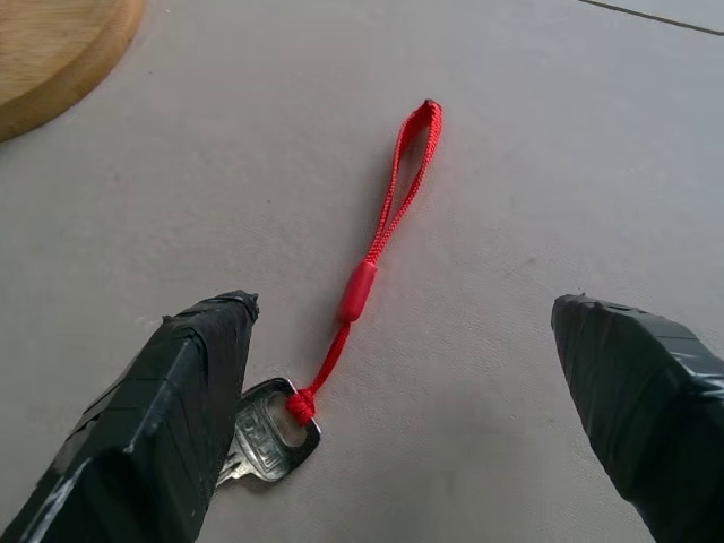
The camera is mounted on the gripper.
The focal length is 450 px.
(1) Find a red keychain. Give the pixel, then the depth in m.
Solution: (x=364, y=284), 0.127 m
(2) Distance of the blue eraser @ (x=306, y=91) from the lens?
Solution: can't see any blue eraser
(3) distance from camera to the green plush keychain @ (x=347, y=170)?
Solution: green plush keychain not visible
